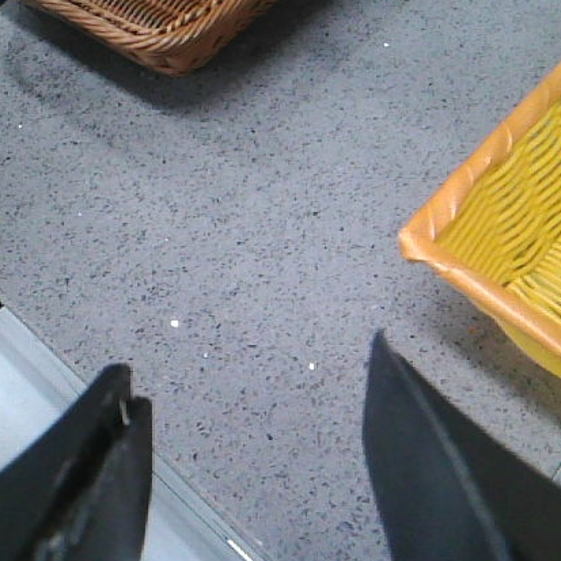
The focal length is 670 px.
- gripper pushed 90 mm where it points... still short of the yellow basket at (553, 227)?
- yes
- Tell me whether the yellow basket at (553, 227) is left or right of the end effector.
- right
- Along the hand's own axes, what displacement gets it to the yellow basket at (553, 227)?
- right 149 mm, down 46 mm, forward 212 mm
